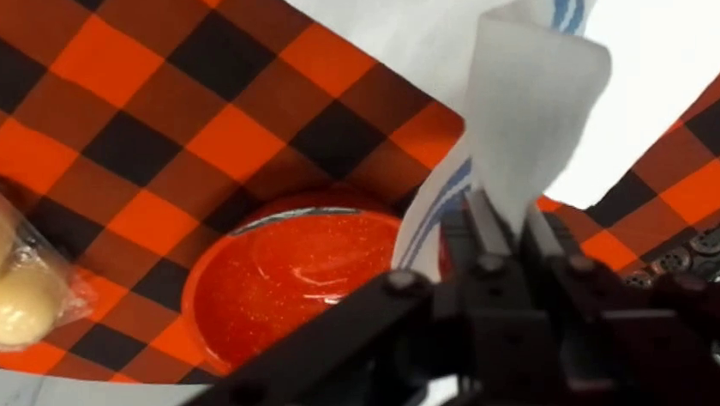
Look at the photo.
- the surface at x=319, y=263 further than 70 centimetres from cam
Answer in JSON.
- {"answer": false}
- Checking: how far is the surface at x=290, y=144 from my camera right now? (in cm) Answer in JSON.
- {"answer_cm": 36.8}
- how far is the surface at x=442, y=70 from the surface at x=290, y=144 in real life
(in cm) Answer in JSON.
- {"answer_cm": 9.9}
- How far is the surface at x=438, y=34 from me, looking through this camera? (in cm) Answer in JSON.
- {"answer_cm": 32.2}
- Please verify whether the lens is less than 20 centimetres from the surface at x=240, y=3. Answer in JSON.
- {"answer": false}
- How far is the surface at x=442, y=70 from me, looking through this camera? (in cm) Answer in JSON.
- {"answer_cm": 33.6}
